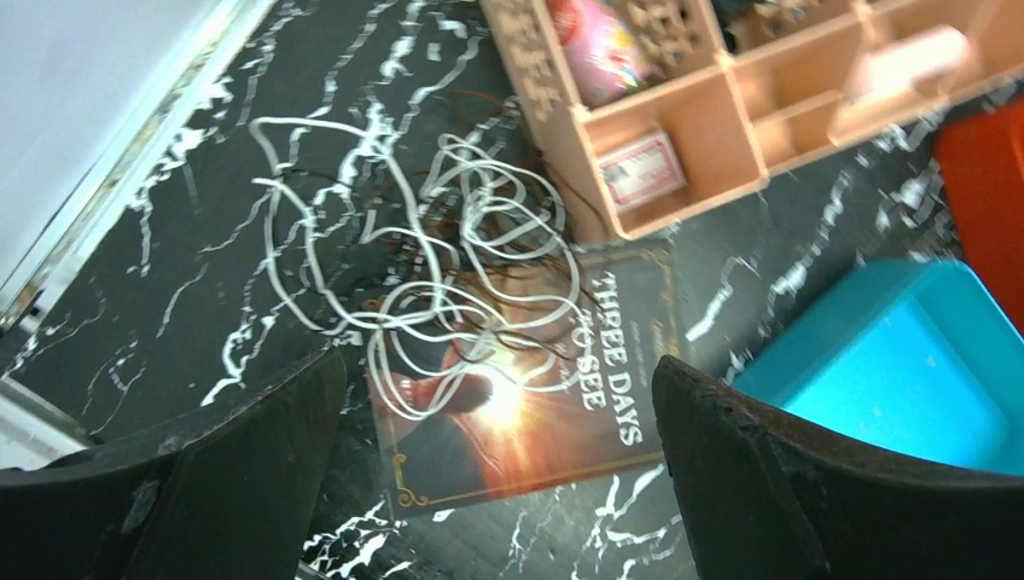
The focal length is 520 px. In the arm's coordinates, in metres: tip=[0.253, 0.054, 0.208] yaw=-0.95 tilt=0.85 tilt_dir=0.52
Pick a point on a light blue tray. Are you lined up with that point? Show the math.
Light blue tray: pixel (894, 365)
Where the gripper would land if lowered straight down: (465, 312)
Gap right in the image ≈ 0.308 m
Gap up in the image ≈ -0.041 m
Image right, in the arm's axes = (cos(yaw), sin(yaw)) = (cos(-0.95), sin(-0.95)) = (0.582, -0.813)
Image up, in the arm's axes = (-sin(yaw), cos(yaw)) = (0.813, 0.582)
Move = gap right × image right + gap up × image up = 0.308 × (0.582, -0.813) + (-0.041) × (0.813, 0.582) = (0.146, -0.274) m
Goal = tip + move = (0.253, 0.054) + (0.146, -0.274) = (0.399, -0.220) m
Distance to move = √(0.146² + (-0.274)²) = 0.310 m
Lined up (within 0.02 m)? 0.310 ≥ 0.02, so no
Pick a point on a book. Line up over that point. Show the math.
Book: pixel (513, 441)
Where the gripper would land if lowered straight down: (465, 312)
Gap right in the image ≈ 0.030 m
Gap up in the image ≈ -0.082 m
Image right, in the arm's axes = (cos(yaw), sin(yaw)) = (cos(-0.95), sin(-0.95)) = (0.582, -0.813)
Image up, in the arm's axes = (-sin(yaw), cos(yaw)) = (0.813, 0.582)
Move = gap right × image right + gap up × image up = 0.030 × (0.582, -0.813) + (-0.082) × (0.813, 0.582) = (-0.049, -0.072) m
Goal = tip + move = (0.253, 0.054) + (-0.049, -0.072) = (0.204, -0.018) m
Distance to move = √((-0.049)² + (-0.072)²) = 0.087 m
Already lined up (within 0.02 m)? 0.087 ≥ 0.02, so no
